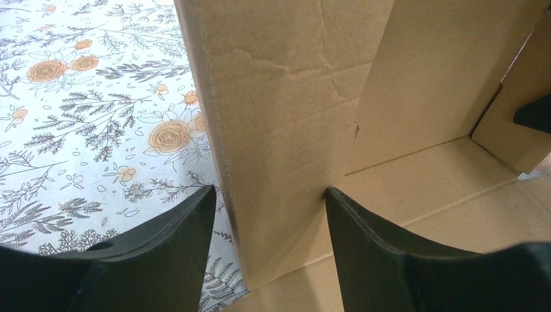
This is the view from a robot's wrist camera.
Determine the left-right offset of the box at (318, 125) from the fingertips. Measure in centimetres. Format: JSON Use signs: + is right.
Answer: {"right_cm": 1.9}
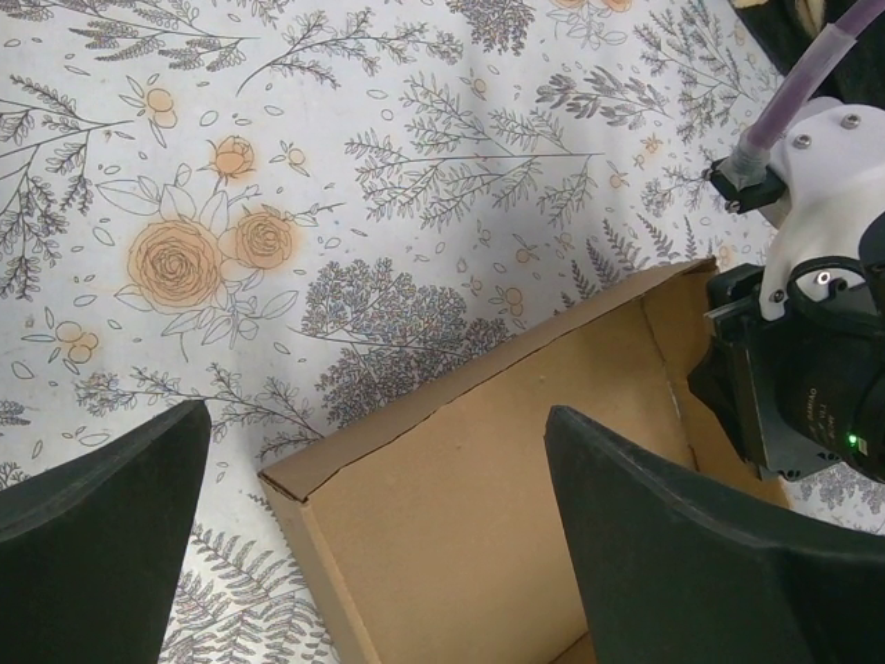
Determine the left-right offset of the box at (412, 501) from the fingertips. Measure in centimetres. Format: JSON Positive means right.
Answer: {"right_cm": 1.4}
